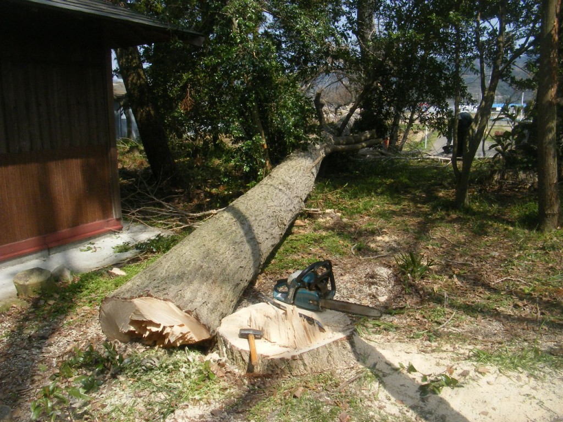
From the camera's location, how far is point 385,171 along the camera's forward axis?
1080cm

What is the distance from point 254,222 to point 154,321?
6.94 feet

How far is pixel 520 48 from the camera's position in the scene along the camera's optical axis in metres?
7.39

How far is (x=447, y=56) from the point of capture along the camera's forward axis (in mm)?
8781

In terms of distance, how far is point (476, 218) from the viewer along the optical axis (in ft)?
24.0

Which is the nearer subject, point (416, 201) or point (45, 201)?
point (45, 201)

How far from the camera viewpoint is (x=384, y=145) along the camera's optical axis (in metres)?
13.2

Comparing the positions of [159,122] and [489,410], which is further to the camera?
[159,122]

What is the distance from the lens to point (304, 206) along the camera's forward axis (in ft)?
24.6

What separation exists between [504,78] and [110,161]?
6865 millimetres

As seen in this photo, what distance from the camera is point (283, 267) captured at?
584 centimetres

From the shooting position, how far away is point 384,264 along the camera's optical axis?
19.2 ft

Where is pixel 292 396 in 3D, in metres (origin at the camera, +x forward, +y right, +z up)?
(3.40, 0.08, -1.29)

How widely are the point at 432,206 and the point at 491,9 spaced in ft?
10.3

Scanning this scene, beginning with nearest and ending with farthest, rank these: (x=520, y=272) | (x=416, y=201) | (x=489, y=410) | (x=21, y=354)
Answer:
(x=489, y=410), (x=21, y=354), (x=520, y=272), (x=416, y=201)

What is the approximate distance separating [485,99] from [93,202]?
5.83m

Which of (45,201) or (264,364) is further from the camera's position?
(45,201)

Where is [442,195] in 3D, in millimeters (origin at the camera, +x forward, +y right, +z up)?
(8781, 2897, 281)

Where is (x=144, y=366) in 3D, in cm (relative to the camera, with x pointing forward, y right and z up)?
(366, -102, -117)

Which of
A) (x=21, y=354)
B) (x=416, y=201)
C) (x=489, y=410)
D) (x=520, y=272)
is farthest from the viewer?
(x=416, y=201)

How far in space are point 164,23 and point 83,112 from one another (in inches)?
63.0

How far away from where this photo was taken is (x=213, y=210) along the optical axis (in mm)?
7160

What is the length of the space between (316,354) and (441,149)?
15.9 metres
